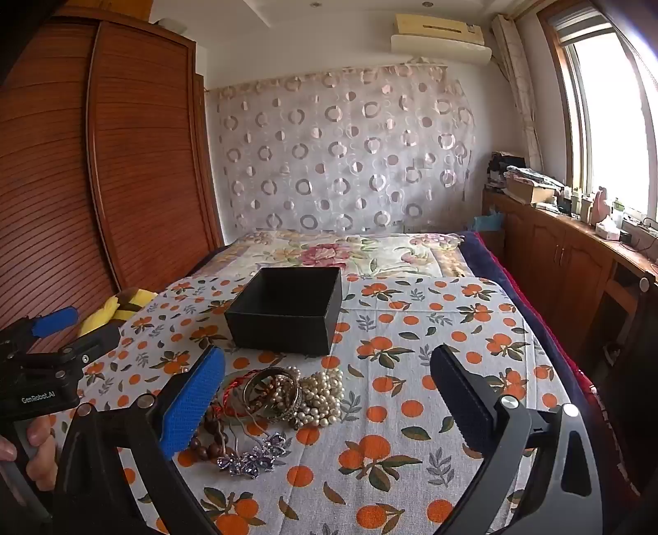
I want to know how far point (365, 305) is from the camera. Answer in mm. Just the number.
378
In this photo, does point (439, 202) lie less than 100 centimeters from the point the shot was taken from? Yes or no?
No.
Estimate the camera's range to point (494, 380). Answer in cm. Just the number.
21.5
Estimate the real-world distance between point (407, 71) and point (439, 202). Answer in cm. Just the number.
120.1
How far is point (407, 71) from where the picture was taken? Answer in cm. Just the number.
150.7
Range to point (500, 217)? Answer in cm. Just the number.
155.6
